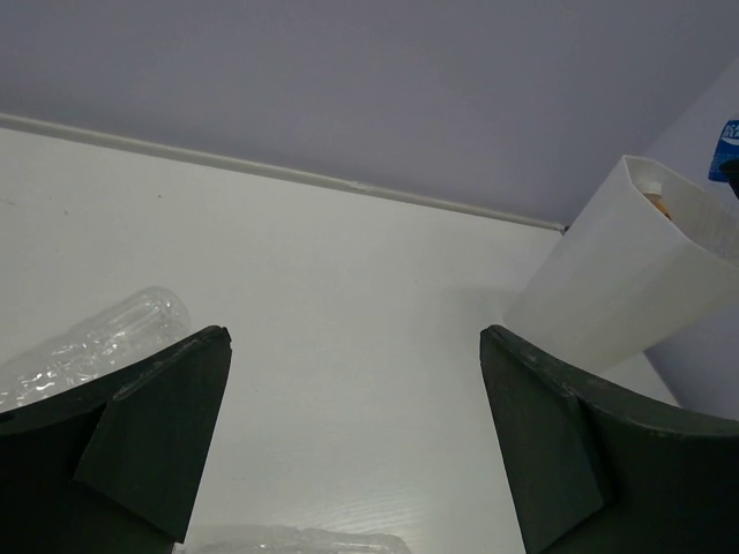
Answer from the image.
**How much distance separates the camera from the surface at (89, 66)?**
57.0 cm.

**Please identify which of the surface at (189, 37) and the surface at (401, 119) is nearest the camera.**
The surface at (189, 37).

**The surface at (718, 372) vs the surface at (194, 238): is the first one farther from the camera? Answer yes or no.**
Yes.

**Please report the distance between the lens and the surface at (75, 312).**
44.2 cm.

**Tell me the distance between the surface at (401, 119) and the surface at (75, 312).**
54.2 cm.

